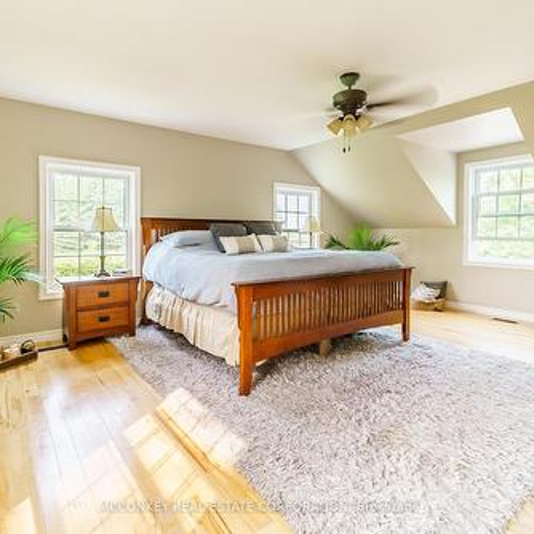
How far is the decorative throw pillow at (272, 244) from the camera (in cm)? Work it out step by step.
Edges: (259, 243), (288, 243)
Physical size ≈ 33.4 cm
Size in the image = 288 − 259 = 29 px
Focal length ≈ 370 px
Depth = focal length × physical size ÷ size in the image = 370 × 33.4 ÷ 29 = 426.1 cm
